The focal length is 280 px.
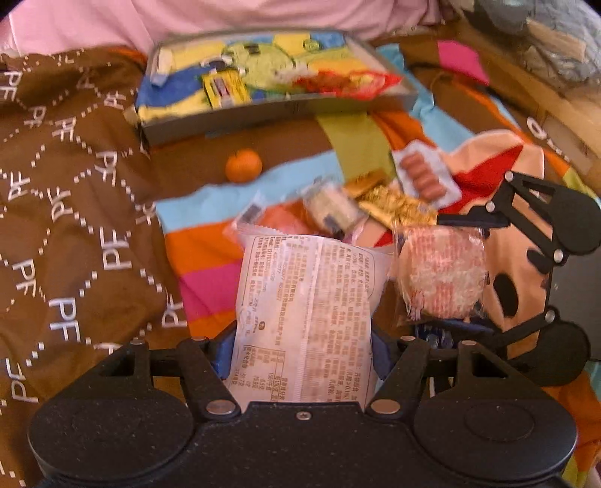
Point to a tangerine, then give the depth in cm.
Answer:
(243, 165), 25.4 cm

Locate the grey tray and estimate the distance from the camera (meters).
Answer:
[225,125], 0.278 meters

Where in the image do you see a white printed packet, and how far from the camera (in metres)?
[308, 300], 0.137 metres

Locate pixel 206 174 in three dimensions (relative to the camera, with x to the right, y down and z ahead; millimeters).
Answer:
(-101, -88, 271)

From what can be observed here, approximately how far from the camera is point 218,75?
30.7 centimetres

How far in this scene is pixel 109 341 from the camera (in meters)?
0.161

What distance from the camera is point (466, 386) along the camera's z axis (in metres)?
0.062

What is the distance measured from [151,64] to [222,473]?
1.516ft

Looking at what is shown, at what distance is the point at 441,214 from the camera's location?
0.661ft

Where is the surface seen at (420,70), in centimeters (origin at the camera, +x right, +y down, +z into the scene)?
(19.0, -30.7, 35.2)

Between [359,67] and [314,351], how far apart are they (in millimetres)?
454

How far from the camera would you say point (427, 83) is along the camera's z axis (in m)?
0.350

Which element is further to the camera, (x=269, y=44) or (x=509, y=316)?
(x=269, y=44)

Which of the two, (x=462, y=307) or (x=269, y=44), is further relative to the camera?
(x=269, y=44)

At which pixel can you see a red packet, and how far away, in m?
(349, 85), 0.294 m

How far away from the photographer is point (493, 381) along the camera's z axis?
0.061m

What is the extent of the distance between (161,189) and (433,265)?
0.265 meters

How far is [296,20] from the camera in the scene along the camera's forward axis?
37.5cm

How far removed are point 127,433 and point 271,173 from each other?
0.263 meters

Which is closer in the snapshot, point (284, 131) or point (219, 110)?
point (219, 110)

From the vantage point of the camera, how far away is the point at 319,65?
1.213 ft
